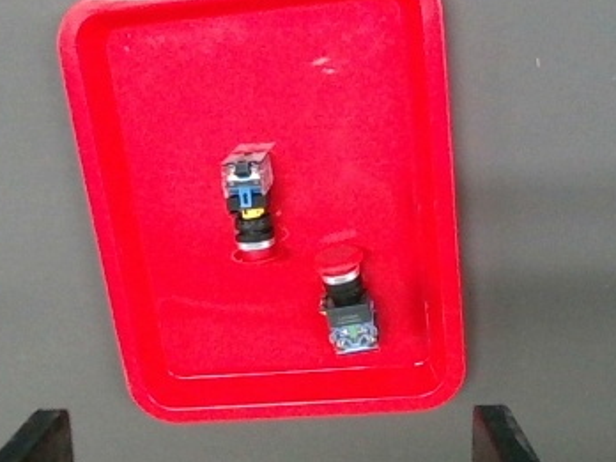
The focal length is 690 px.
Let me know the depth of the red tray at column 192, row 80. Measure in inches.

The depth is 19.6in.

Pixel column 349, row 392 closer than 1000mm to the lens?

Yes

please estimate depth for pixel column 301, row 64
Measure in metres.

Roughly 0.487m.

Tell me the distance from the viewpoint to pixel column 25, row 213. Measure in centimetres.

Pixel column 25, row 213 sits about 54.5cm away.

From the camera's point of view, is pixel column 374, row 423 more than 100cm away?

No

